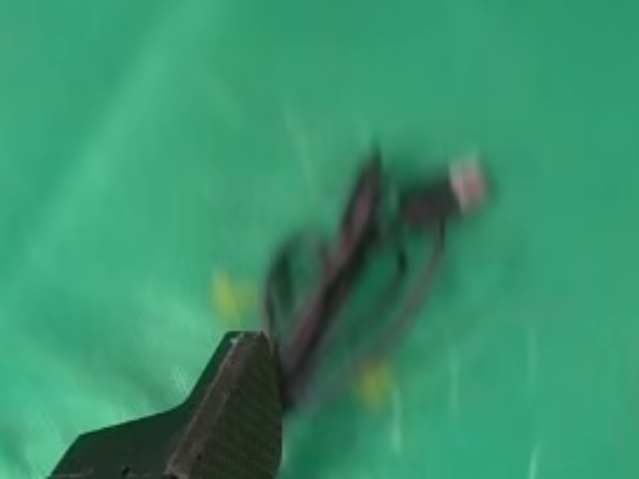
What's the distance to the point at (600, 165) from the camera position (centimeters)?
Around 35.9 cm
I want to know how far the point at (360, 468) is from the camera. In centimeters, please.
Around 34.1 cm
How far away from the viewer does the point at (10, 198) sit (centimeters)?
Around 30.6 cm
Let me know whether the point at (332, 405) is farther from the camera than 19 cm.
Yep
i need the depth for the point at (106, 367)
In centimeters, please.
Around 31.6 cm
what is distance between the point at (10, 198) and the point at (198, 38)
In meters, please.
Around 0.070 m
